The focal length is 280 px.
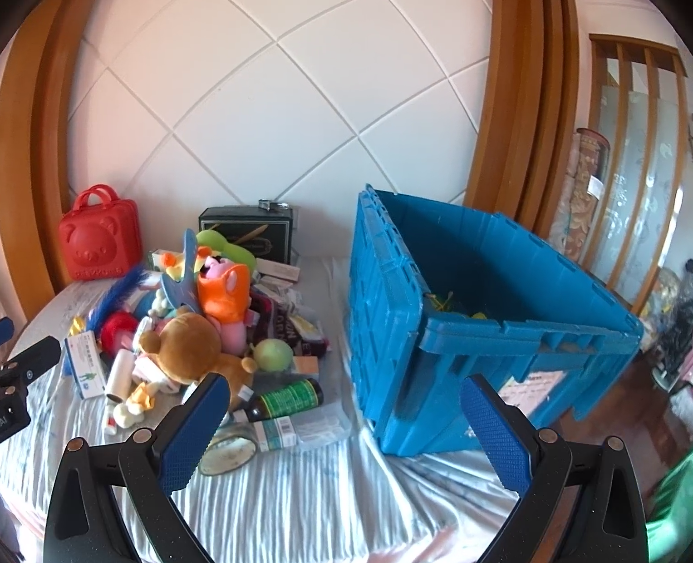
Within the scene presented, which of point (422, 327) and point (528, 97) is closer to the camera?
point (422, 327)

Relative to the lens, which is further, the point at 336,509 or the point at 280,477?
the point at 280,477

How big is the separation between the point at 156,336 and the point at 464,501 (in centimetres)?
52.3

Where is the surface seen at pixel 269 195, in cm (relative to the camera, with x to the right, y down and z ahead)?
(-24.5, -27.6, 84.2)

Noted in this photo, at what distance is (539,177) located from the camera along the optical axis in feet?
2.839

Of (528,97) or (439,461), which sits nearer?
(439,461)

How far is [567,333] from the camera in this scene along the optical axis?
0.217m

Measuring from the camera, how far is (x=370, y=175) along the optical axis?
2.928 ft

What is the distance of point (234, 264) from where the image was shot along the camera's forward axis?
45.9cm

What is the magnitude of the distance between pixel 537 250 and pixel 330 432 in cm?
55.9

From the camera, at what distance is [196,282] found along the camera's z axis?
45.0 centimetres

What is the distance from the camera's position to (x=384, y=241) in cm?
34.0

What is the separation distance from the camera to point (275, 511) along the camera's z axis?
0.885 feet

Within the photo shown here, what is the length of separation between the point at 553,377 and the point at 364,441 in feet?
0.975

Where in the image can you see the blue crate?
(487, 311)

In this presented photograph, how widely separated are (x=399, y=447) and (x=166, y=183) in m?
0.935

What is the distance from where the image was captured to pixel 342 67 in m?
0.686

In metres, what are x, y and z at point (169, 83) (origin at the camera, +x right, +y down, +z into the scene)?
(-0.535, -0.613, 0.563)
